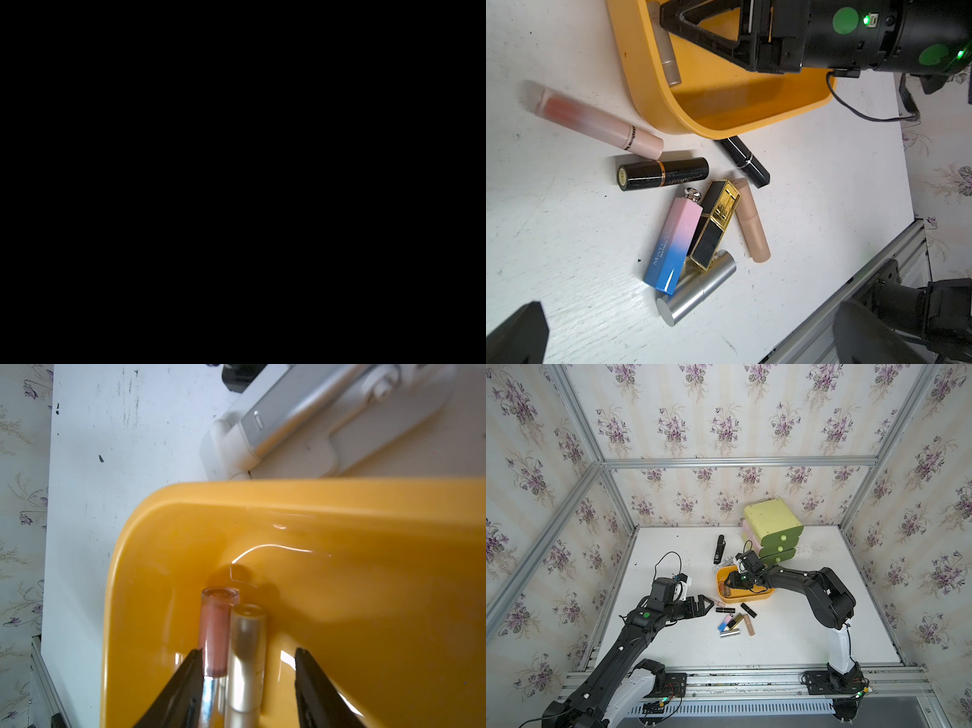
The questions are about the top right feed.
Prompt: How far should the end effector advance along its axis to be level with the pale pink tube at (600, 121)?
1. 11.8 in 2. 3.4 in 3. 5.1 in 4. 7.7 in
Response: 3

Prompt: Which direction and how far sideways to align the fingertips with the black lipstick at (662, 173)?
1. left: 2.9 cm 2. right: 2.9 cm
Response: 1

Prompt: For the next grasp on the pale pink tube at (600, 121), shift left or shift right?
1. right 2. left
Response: 2

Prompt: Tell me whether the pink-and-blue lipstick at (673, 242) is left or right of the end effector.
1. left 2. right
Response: 1

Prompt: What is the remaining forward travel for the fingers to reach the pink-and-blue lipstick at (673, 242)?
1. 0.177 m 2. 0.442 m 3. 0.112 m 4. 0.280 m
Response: 3

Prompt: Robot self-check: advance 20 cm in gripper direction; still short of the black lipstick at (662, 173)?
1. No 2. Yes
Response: 1

